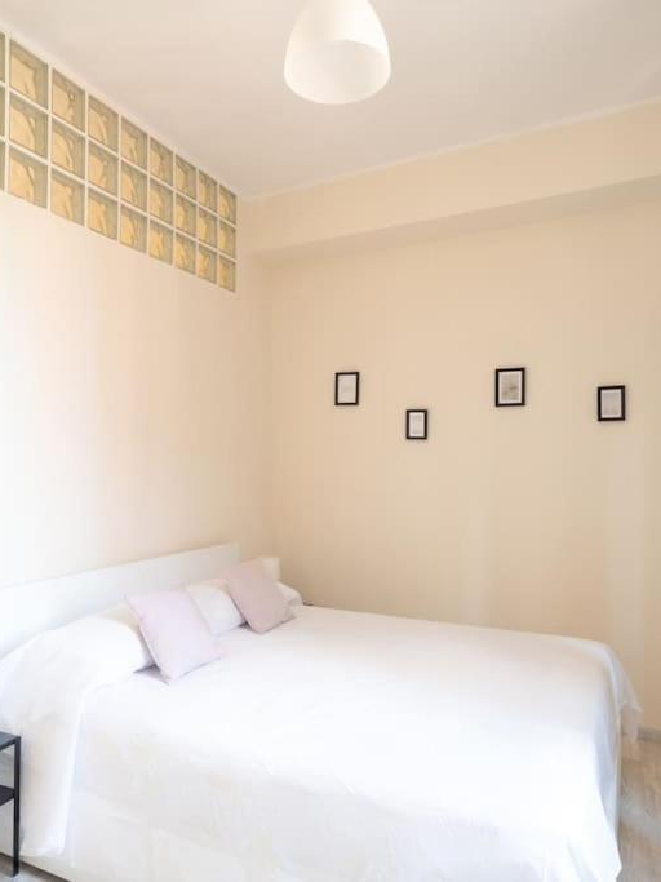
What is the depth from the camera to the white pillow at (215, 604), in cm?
292.2
